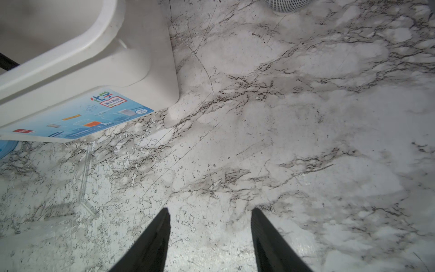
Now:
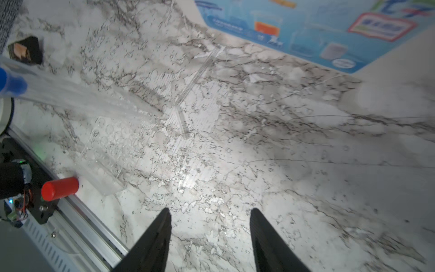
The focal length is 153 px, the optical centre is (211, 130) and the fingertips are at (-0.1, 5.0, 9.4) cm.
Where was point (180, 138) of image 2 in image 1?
[94, 221]
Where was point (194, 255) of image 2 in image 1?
out of view
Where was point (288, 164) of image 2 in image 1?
[162, 179]
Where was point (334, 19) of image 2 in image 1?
[98, 108]
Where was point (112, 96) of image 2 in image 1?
[31, 232]
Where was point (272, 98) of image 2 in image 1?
[133, 149]
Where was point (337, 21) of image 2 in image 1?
[101, 108]
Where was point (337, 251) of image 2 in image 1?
[215, 206]
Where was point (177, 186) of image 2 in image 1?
[108, 259]
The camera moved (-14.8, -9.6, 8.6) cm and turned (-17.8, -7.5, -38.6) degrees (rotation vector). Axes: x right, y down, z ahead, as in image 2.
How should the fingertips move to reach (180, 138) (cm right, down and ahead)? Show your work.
Match in image 1: (94, 221)
Lens distortion: small
Corrected for the turn = (94, 221) rotated by (17.8, 7.5, 38.6) degrees = (115, 92)
Parallax in x = 115 - 180 = -65 px
Pixels from centre = 115 - 211 = -96 px
Depth = (focal length * move right - pixels from centre * move ahead) / parallax = (153 * (-14.8) - (-96) * 8.6) / (-65) = (-2264.4 - (-825.6)) / (-65) = -1438.8 / (-65) = 22.1 cm
Right of the camera ~ -4.5 cm
Down from the camera ~ 1.0 cm
Offset = (right, down, depth) - fingertips = (-4.5, 1.0, 22.1) - (-0.1, 5.0, 9.4) = (-4.4, -4.0, 12.7) cm
Would closing now pinch that exact spot? no
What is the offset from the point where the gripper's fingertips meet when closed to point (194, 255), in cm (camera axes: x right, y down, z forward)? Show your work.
Match in image 1: out of view, so can't triangulate
Depth ~ 21.0 cm
Right of the camera ~ -2.3 cm
Down from the camera ~ 16.1 cm
Offset = (right, down, depth) - fingertips = (-2.3, 16.1, 21.0) - (-0.1, 5.0, 9.4) = (-2.2, 11.1, 11.6) cm
Would closing now pinch that exact spot? no
